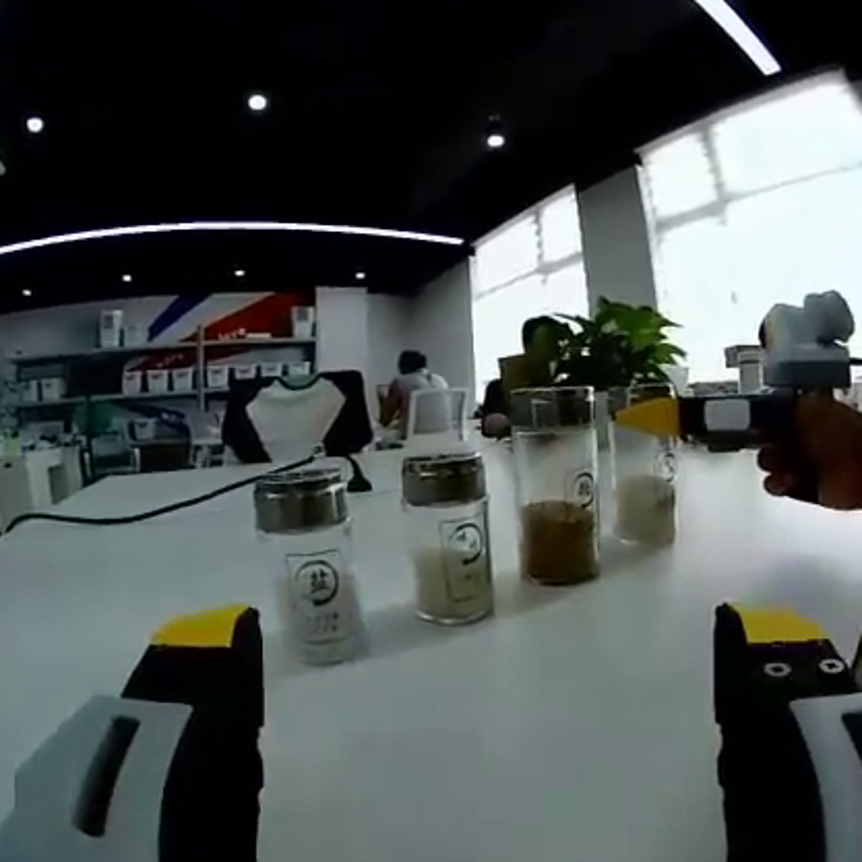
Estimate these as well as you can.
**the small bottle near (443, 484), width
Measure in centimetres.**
I'd put it at 3.8 centimetres.

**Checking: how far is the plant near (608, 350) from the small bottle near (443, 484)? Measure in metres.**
It's about 0.838 metres.

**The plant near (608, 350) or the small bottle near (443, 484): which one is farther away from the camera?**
I'd go with the plant.

